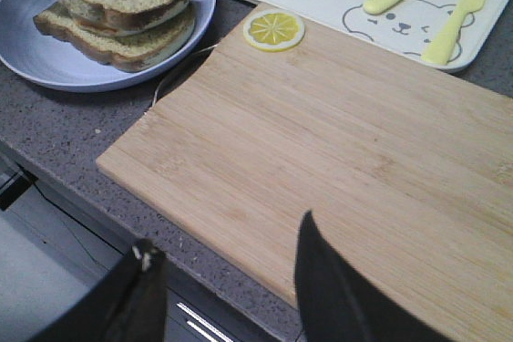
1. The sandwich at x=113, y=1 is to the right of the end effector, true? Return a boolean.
False
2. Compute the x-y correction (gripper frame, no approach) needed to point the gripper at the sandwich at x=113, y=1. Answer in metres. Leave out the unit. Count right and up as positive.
[-0.097, 0.051]
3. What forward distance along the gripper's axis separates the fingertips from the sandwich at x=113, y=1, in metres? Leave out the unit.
0.311
